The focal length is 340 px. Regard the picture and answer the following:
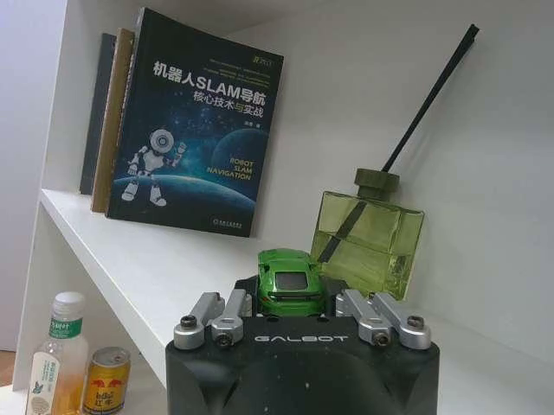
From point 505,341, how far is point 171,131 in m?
0.395

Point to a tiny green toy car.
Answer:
(292, 279)

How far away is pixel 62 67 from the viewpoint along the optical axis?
459 millimetres

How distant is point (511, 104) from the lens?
25.1 centimetres

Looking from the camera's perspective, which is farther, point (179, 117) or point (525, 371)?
point (179, 117)

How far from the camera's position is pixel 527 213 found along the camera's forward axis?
241 mm

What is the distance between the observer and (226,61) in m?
0.430

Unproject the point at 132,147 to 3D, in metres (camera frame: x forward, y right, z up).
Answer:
(0.405, -0.172, 0.076)

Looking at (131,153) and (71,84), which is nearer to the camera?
(131,153)

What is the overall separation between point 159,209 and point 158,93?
14.1 centimetres

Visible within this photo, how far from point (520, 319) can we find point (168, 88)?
1.365 feet

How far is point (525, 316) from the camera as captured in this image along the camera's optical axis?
23.8 cm

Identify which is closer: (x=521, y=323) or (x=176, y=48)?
(x=521, y=323)

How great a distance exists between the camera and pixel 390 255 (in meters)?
0.264

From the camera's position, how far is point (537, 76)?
240 mm

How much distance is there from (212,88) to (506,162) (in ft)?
1.094

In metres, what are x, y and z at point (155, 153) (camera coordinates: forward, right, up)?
(0.416, -0.147, 0.070)

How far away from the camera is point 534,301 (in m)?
0.235
